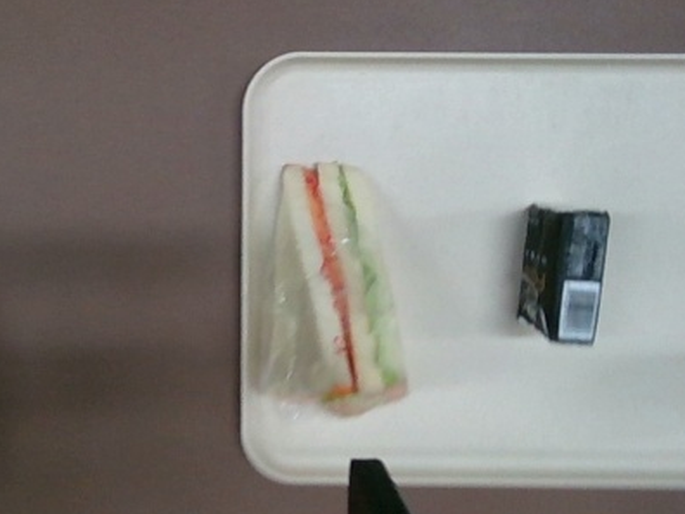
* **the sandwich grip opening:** 6.9 cm
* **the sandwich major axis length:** 15.5 cm
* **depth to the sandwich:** 41.8 cm
